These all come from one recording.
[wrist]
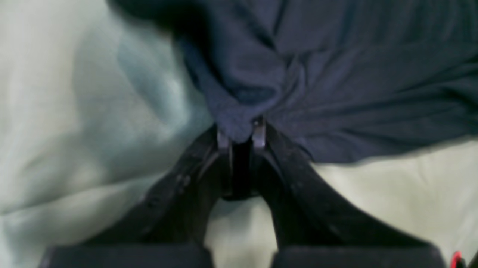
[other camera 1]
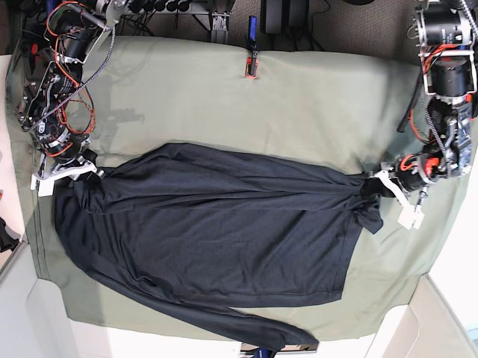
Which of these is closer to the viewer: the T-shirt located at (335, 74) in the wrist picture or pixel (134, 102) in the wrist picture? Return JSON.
{"value": "pixel (134, 102) in the wrist picture"}
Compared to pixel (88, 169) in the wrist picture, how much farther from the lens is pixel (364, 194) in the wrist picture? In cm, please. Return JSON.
{"value_cm": 5.3}
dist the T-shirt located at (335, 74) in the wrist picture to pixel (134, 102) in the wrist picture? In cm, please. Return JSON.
{"value_cm": 13.4}
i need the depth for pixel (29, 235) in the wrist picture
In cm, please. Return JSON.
{"value_cm": 9.8}
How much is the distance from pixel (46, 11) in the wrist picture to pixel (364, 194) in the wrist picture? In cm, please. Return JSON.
{"value_cm": 23.3}
